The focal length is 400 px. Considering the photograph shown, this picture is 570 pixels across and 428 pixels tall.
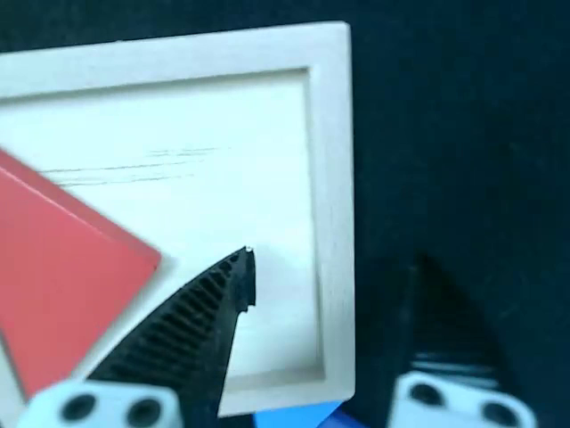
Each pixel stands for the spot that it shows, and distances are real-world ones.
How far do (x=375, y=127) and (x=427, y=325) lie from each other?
0.070 meters

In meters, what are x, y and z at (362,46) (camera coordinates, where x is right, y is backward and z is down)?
(0.022, -0.128, -0.053)

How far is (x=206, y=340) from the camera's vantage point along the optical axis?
0.093 metres

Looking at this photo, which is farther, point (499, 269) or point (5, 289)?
point (499, 269)

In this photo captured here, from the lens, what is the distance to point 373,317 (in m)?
0.161

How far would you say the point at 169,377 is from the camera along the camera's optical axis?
0.270ft

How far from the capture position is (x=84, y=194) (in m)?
0.132

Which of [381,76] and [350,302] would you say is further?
[350,302]

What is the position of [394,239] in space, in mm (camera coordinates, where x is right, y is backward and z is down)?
(37, -151, 9)

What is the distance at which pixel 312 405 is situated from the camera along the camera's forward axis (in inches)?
6.37

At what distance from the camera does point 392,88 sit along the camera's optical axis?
0.133 m

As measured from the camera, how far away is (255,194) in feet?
0.458

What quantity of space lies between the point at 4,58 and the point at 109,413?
103 millimetres

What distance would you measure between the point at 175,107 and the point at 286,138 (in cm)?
3.6

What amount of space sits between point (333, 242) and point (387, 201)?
2.5 cm

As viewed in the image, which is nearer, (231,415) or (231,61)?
(231,61)

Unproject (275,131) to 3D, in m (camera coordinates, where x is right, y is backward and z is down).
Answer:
(-0.006, -0.134, -0.028)

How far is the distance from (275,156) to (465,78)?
0.226ft

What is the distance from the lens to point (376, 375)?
17.0 centimetres

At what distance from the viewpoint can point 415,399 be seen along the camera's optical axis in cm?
7.5

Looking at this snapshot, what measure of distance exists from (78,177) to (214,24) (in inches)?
2.55
